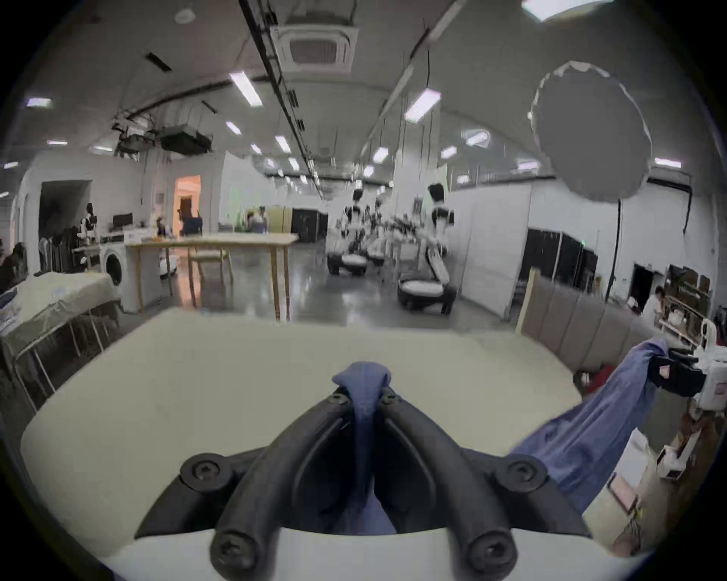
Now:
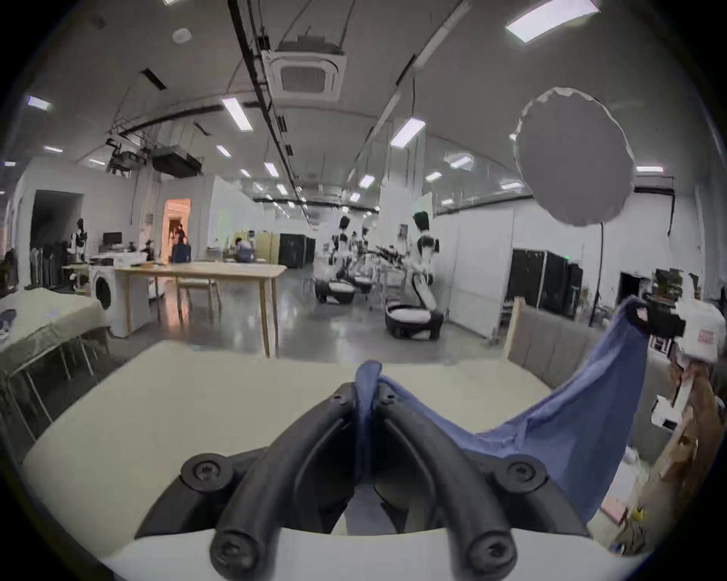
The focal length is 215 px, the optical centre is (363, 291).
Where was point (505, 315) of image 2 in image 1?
[518, 294]
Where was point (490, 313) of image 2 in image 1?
[504, 291]
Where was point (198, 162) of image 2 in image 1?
[207, 140]
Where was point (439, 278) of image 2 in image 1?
[453, 255]
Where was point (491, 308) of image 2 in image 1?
[504, 286]
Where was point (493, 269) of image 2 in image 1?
[507, 246]
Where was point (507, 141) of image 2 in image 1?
[525, 119]
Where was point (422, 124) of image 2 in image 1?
[437, 97]
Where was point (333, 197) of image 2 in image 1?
[346, 172]
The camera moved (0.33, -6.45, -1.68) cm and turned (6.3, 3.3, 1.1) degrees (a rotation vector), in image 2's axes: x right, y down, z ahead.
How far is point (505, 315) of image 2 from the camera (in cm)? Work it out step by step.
In image 1: (518, 294)
Lens distortion: too large to triangulate
Depth ≈ 339.3 cm
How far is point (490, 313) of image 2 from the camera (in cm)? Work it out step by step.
In image 1: (504, 291)
Lens distortion: too large to triangulate
Depth ≈ 253.9 cm
